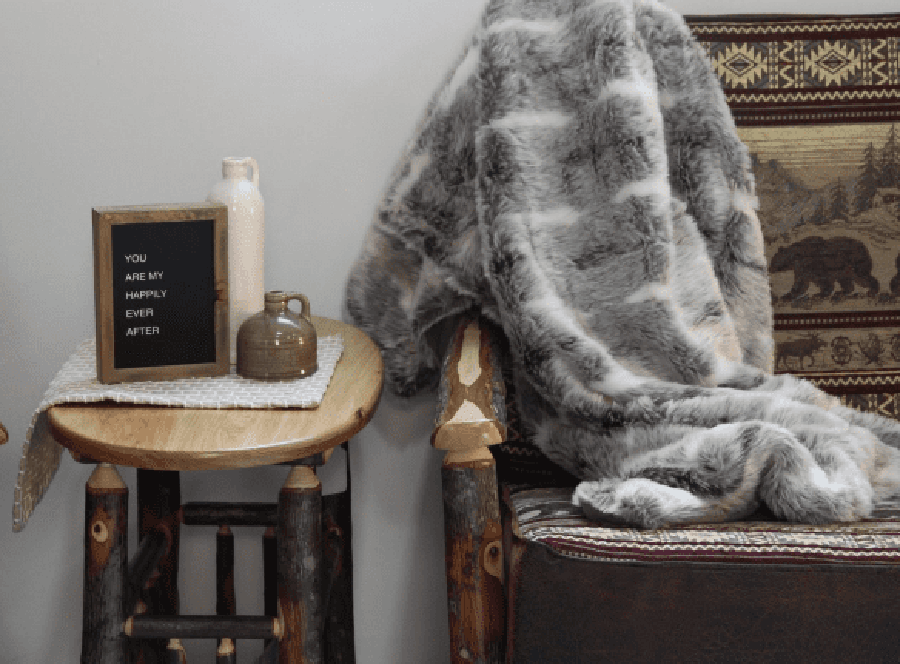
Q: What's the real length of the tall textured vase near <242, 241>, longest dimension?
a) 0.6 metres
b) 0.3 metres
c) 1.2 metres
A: b
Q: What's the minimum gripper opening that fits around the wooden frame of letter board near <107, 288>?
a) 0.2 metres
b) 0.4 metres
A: a
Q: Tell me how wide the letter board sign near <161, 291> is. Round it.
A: 0.2 metres
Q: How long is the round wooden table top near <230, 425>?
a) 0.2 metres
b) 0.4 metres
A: b
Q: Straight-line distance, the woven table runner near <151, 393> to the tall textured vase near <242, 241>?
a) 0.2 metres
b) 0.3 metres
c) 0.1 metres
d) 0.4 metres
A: b
